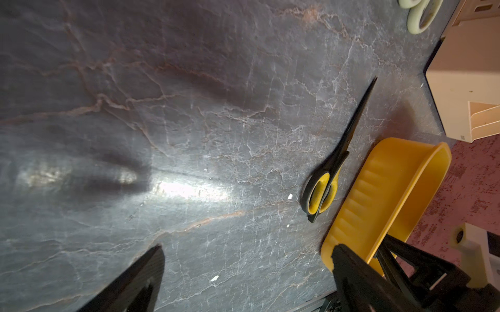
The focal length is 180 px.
Please report the left/right offset of the black scissors at column 320, row 191 from the gripper. In centimetres, please. Return JSON. Count right as positive.
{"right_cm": 8.9}

Does the TCP fall short of the black scissors at column 320, row 191 after 20 cm along its heading? Return JSON.
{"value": false}

